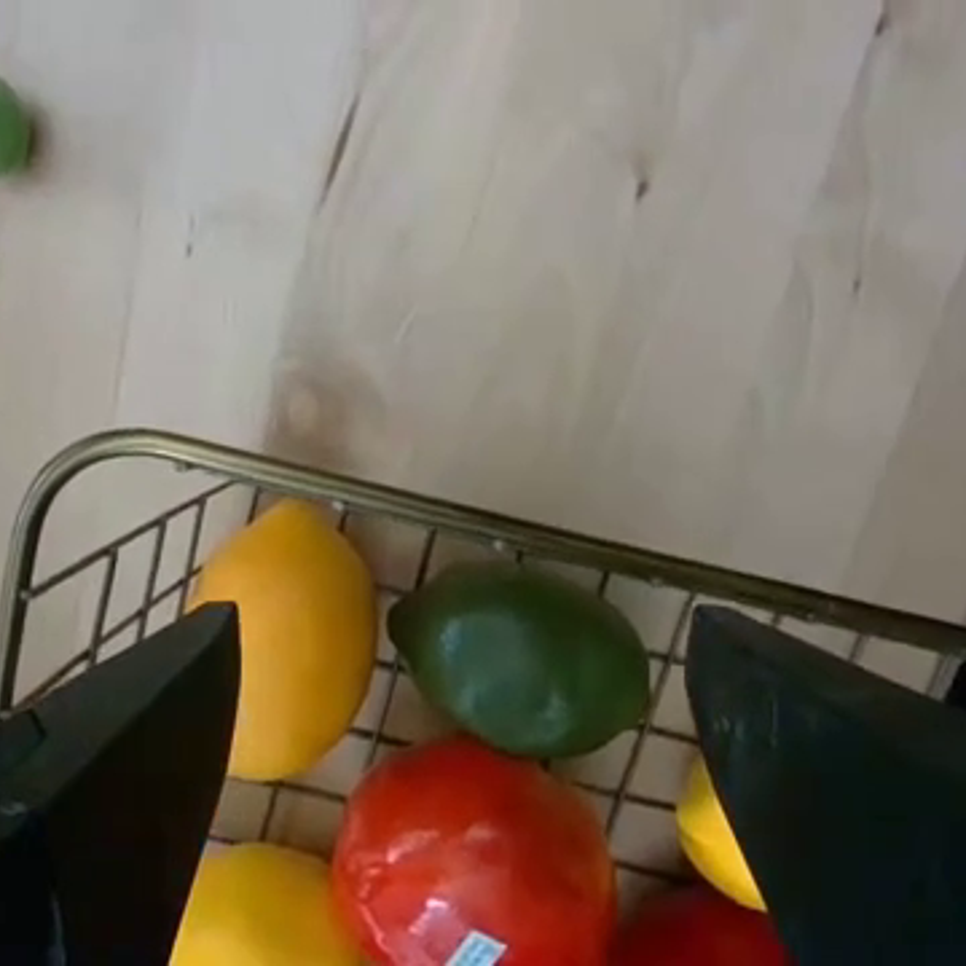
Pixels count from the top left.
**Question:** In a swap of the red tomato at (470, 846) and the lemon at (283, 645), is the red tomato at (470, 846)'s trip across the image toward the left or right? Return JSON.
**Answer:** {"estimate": "left"}

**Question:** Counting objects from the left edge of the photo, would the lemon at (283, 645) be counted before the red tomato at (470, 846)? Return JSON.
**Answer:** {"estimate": "yes"}

